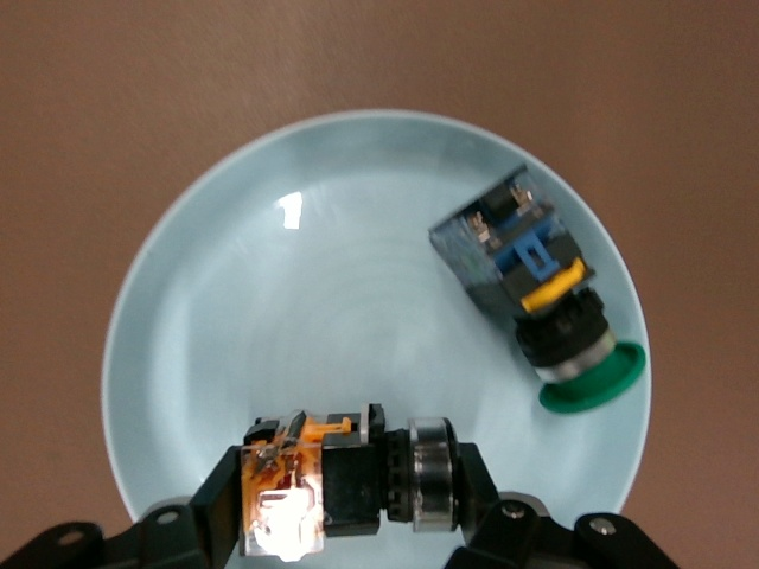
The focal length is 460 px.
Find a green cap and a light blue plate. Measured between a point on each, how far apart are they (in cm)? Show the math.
Green cap: at (597, 381), depth ≈ 15.1 cm
Light blue plate: at (298, 298), depth ≈ 16.9 cm
Difference in the image plane ≈ 10.5 cm
Depth difference = 16.9 − 15.1 = 1.8 cm
Total distance = √(difference in the image plane² + depth difference²) = √(10.5² + 1.8²) = 10.7 cm
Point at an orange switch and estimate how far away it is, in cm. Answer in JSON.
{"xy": [338, 480], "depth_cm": 13.5}
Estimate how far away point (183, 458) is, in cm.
16.1
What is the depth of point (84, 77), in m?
0.165
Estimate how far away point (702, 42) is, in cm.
18.8
